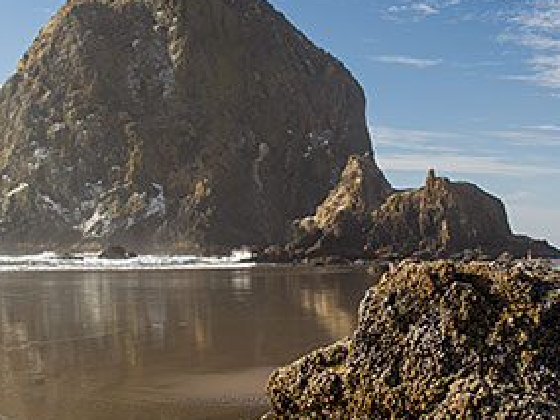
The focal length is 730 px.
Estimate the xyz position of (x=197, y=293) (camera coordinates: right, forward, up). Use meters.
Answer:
(-2.31, 20.51, -2.34)

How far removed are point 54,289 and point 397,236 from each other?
97.9ft

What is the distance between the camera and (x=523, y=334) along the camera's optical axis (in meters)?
5.15

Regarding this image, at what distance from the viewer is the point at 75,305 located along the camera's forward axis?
55.8ft

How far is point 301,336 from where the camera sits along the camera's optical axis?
11.5 meters

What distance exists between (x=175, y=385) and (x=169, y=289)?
14.7 m

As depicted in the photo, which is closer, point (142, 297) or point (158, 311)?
point (158, 311)

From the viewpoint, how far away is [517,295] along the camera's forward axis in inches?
209

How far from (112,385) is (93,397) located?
1.76 feet

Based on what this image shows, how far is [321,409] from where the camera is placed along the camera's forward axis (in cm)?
556

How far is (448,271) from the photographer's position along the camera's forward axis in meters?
5.53

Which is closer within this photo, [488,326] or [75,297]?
[488,326]

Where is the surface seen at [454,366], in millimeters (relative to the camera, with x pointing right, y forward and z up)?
(1228, 5113, -1095)

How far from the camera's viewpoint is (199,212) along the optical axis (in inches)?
3125

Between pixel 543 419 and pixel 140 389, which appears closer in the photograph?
pixel 543 419

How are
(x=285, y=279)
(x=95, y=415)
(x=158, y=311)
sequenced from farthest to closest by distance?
(x=285, y=279) > (x=158, y=311) > (x=95, y=415)

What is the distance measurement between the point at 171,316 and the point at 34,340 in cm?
348

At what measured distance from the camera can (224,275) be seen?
3162 centimetres

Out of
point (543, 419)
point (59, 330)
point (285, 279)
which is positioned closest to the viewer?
point (543, 419)

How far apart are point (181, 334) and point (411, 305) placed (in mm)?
6912

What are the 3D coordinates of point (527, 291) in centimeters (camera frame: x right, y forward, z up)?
(181, 531, -60)

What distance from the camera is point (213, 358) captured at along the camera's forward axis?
9569 mm

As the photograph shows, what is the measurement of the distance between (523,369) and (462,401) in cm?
53
